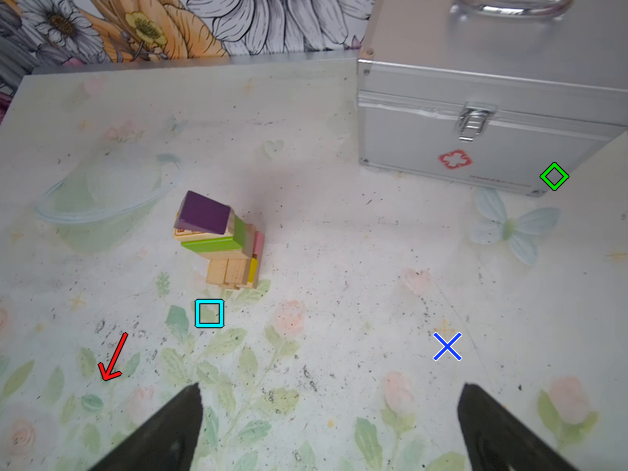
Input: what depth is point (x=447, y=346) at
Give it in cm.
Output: 30.6 centimeters
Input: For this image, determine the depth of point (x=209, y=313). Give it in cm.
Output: 37.6 centimeters
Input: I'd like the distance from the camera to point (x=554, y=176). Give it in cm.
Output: 29.9 centimeters
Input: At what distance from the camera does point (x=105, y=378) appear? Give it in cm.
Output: 37.6 centimeters
